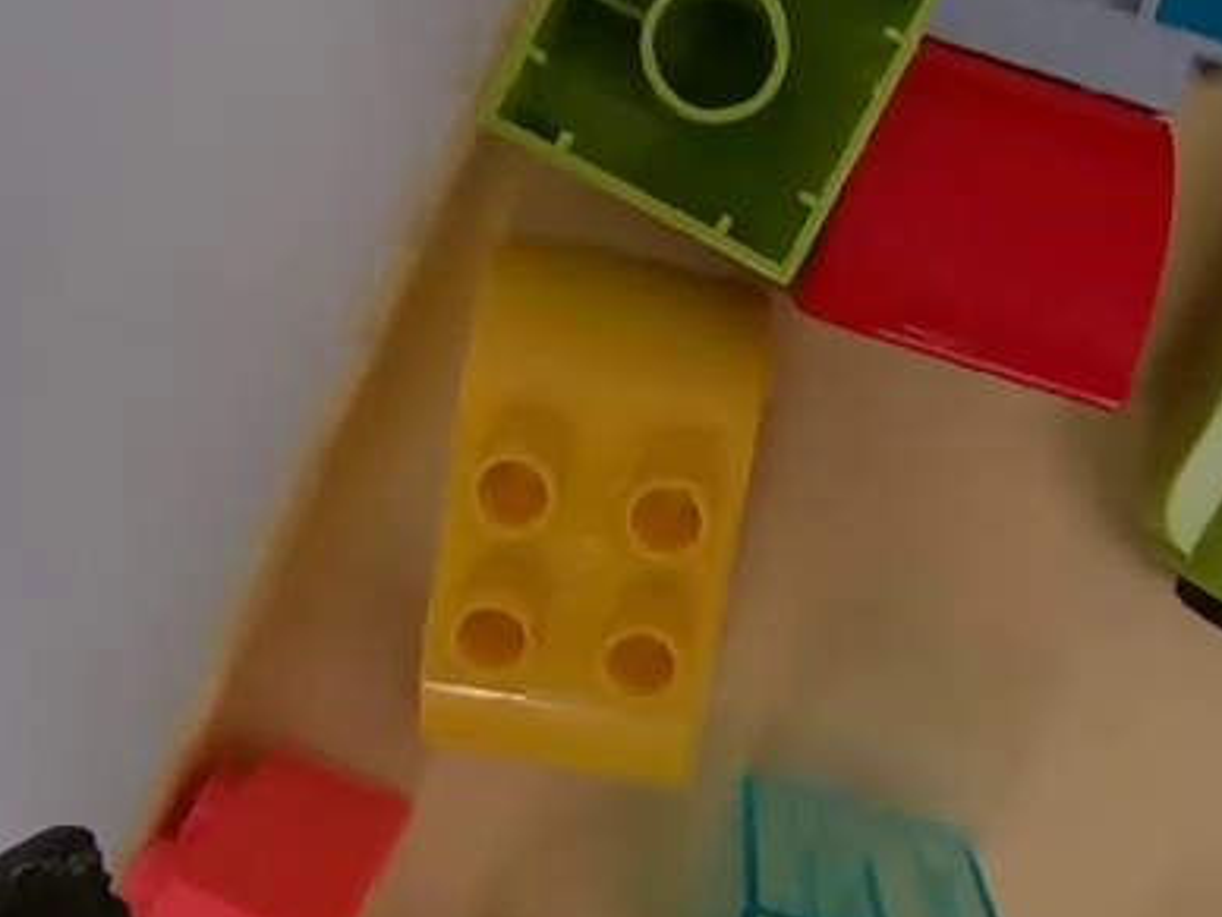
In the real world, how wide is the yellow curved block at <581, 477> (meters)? That'd be about 0.031 m.
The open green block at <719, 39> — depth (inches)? About 4.6 in.
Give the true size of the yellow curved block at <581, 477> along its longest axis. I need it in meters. Around 0.059 m, longest side.
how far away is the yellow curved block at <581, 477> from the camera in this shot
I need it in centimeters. Its depth is about 13.3 cm.
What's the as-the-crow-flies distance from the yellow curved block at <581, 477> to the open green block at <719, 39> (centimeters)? I'd say 4.7 cm.
